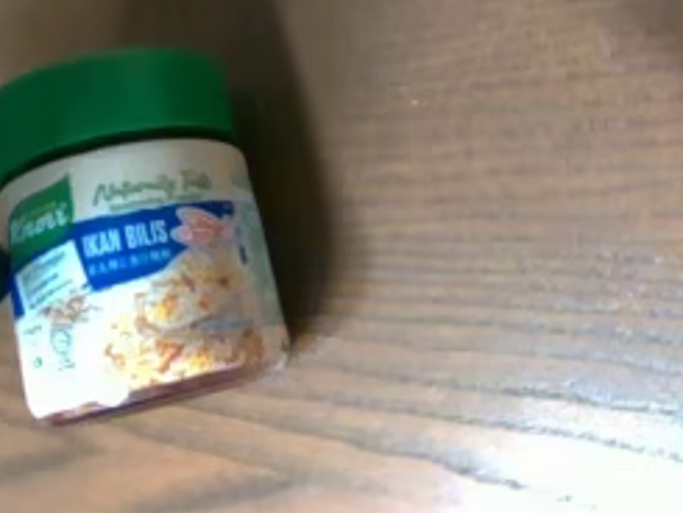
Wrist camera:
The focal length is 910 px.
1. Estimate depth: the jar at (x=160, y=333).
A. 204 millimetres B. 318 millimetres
A
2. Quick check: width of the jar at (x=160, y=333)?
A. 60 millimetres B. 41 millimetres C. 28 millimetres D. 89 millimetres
A
